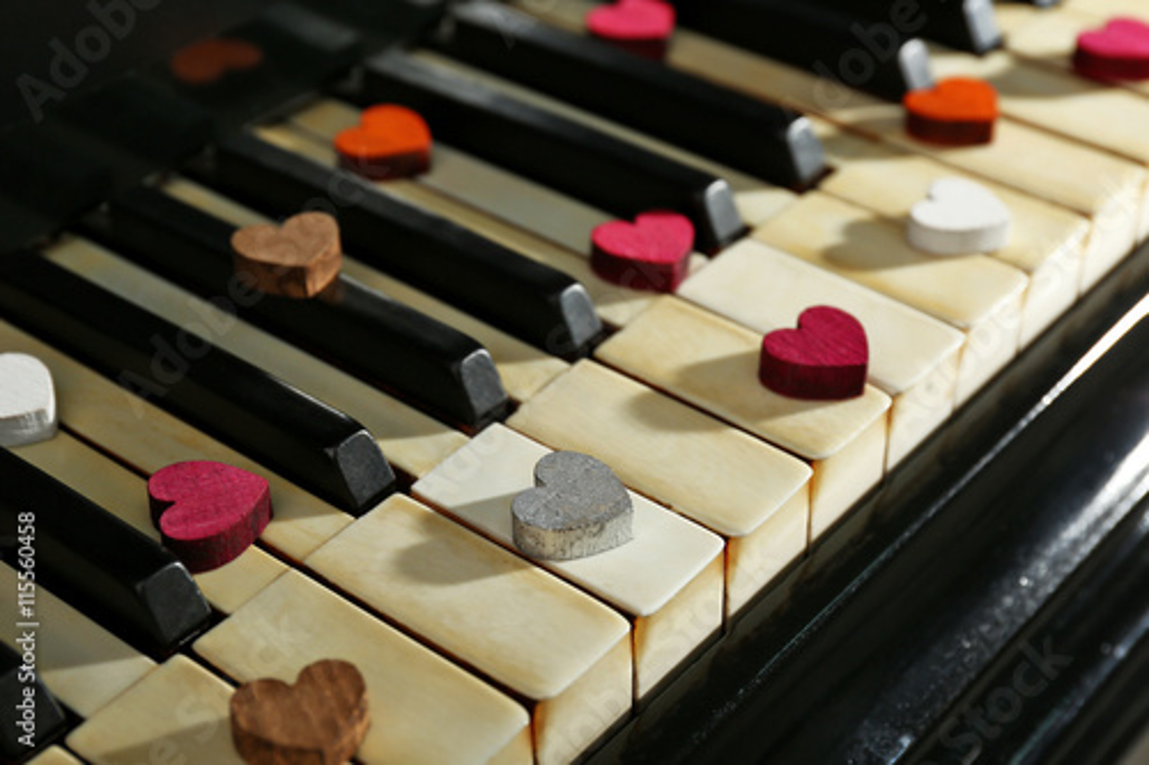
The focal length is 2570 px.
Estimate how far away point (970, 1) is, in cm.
51.0
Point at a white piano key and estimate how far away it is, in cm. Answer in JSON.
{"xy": [617, 575], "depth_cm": 38.2}
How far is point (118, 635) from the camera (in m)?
0.379
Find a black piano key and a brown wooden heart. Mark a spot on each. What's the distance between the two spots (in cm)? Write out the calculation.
Black piano key: pixel (315, 320), depth ≈ 42.8 cm
Brown wooden heart: pixel (290, 253), depth ≈ 42.9 cm
Gap across the image ≈ 1.2 cm
Depth gap = 42.9 - 42.8 = 0.1 cm
Straight-line distance = √(gap across the image² + depth gap²) = √(1.2² + 0.1²) = 1.2 cm
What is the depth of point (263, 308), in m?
0.435
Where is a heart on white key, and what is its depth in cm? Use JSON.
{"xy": [959, 219], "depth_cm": 44.9}
